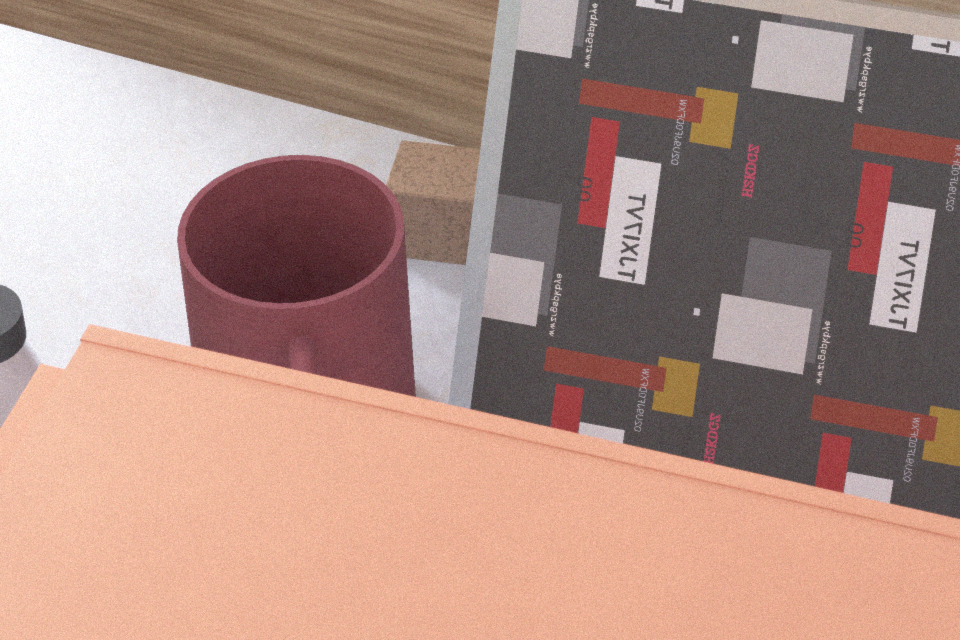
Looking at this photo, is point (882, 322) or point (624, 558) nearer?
point (624, 558)

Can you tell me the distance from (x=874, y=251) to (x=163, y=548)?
1.543 ft

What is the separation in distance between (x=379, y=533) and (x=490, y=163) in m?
0.450

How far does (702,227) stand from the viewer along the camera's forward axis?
1.281 m

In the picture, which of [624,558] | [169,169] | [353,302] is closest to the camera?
[624,558]

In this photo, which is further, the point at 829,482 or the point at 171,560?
the point at 829,482

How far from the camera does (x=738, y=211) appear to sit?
4.188 feet

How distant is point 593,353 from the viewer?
4.269 ft

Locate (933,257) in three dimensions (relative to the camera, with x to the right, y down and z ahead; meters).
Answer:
(0.168, -0.023, 1.261)

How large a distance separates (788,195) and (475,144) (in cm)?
28.4

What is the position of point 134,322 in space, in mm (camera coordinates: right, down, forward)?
(-142, 1, 1400)

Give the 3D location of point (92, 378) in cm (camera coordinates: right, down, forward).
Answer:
(-10.3, 1.6, 90.7)

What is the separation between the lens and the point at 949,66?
124.6 centimetres

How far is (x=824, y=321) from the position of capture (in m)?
1.276

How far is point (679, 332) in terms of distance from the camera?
1291 millimetres

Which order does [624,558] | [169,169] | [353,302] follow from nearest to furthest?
[624,558]
[353,302]
[169,169]

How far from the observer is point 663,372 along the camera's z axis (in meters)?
1.295

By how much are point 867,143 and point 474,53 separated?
0.910ft

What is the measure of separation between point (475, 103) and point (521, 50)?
0.735ft

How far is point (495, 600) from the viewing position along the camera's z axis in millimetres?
846

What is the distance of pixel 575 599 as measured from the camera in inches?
33.30

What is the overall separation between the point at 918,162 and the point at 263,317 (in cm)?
24.9

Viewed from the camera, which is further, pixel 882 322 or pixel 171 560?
pixel 882 322
